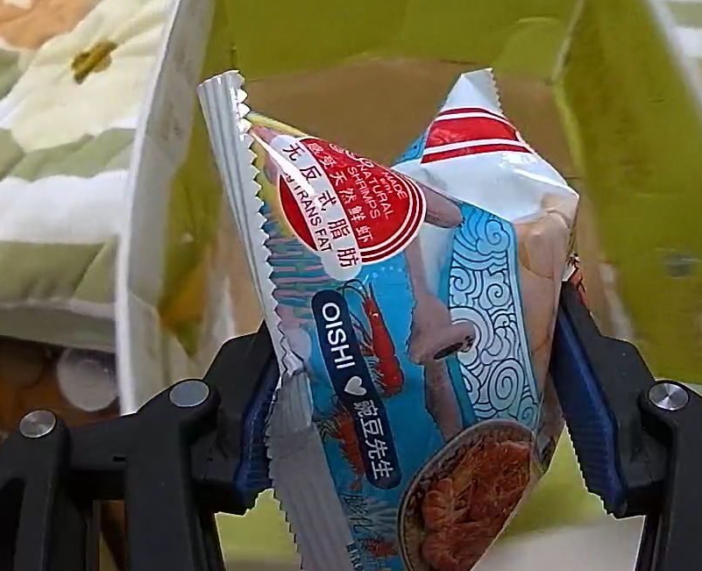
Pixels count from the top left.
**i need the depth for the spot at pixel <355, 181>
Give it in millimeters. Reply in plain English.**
The z-distance from the camera to the spot at pixel <355, 181> is 89 millimeters.

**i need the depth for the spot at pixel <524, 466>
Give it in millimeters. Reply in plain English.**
The z-distance from the camera to the spot at pixel <524, 466> is 103 millimeters.

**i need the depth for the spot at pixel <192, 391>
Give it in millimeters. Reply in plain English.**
The z-distance from the camera to the spot at pixel <192, 391> is 86 millimeters.

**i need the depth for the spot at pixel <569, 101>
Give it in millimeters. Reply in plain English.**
The z-distance from the camera to the spot at pixel <569, 101> is 336 millimeters.

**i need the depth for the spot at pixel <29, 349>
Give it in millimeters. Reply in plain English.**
The z-distance from the camera to the spot at pixel <29, 349> is 961 millimeters.

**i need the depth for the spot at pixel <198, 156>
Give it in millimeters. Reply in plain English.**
The z-distance from the camera to the spot at pixel <198, 156> is 243 millimeters.

